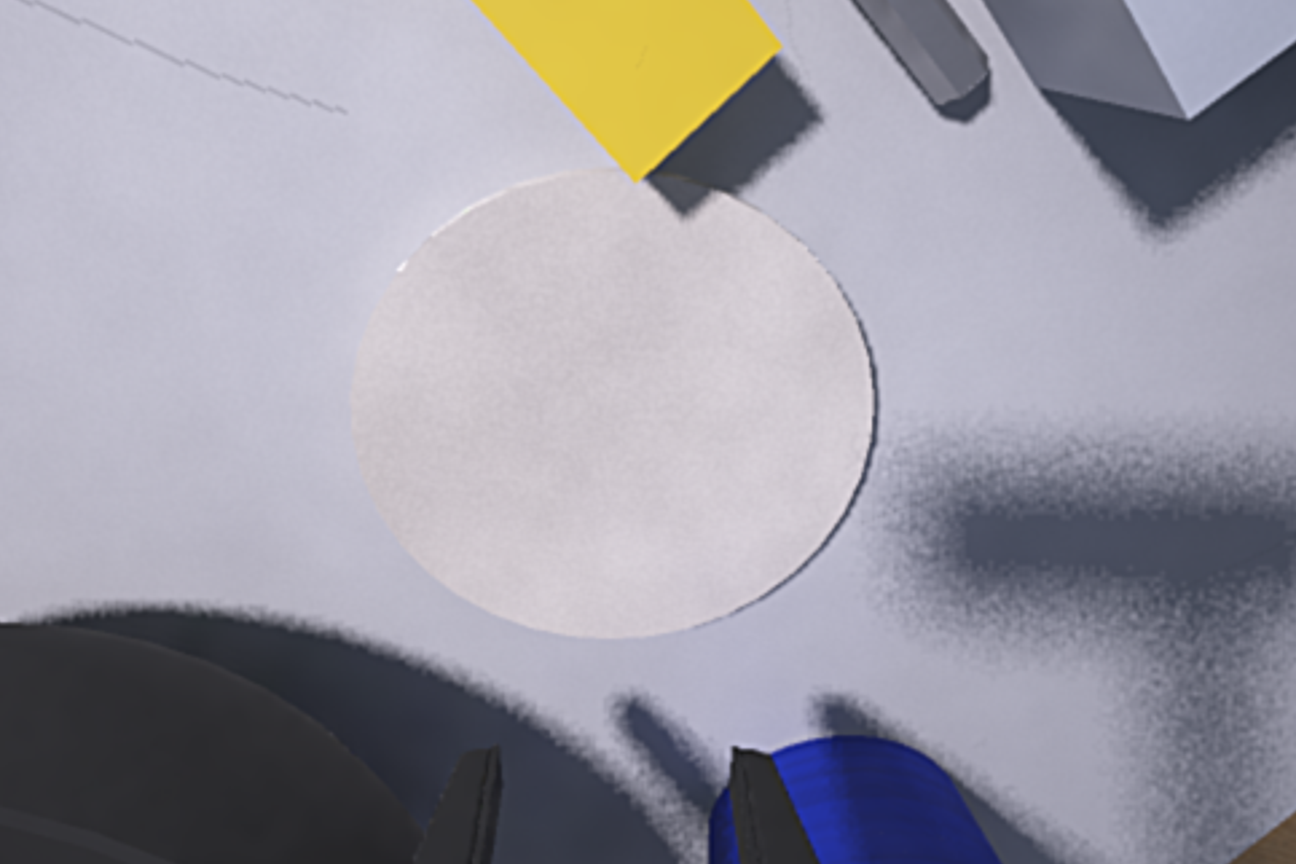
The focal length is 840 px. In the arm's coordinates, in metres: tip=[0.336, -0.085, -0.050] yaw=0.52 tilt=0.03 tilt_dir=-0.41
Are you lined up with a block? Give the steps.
Block: at (623, 33)
Where the gripper would land: (612, 615)
Error right in the picture: about 0.002 m
Error up in the picture: about 0.100 m
Picture right, in the arm's axes = (cos(yaw), sin(yaw)) = (cos(0.52), sin(0.52)) = (0.868, 0.497)
Picture up, in the arm's axes = (-sin(yaw), cos(yaw)) = (-0.497, 0.868)
Move = error right * picture right + error up * picture up = 0.002 * (0.868, 0.497) + 0.100 * (-0.497, 0.868) = (-0.048, 0.088) m
Goal = tip + move = (0.336, -0.085) + (-0.048, 0.088) = (0.288, 0.003) m
Length of the move = sqrt((-0.048)^2 + 0.088^2) = 0.100 m
Lined up (within 0.02 m)? 0.100 >= 0.02, so no
